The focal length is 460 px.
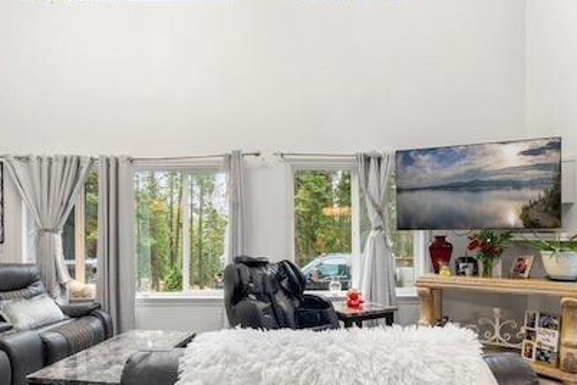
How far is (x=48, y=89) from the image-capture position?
193 inches

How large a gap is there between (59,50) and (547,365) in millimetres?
5587

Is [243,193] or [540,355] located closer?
[540,355]

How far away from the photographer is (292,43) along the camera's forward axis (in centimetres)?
508

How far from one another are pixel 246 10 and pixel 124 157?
2.03 metres

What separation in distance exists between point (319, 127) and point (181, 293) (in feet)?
7.66

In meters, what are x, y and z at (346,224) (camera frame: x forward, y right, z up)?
(5.12, 0.63, -0.36)

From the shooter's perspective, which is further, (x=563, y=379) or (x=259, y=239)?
(x=259, y=239)

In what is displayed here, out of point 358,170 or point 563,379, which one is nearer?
point 563,379

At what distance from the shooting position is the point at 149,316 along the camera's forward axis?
481 centimetres

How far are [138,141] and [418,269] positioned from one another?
3.33 metres

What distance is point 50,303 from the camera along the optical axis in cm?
392

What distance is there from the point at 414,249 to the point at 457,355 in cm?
436

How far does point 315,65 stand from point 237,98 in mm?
907

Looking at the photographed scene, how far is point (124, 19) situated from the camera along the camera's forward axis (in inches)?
197

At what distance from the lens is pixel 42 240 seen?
465cm

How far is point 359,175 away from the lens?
194 inches

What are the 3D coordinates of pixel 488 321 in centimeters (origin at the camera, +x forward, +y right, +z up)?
(470, 202, -131)

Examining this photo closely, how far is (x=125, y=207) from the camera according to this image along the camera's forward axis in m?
4.76

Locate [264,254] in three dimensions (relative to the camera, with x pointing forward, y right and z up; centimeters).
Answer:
(492, -26, -68)

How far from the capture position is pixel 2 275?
12.5ft
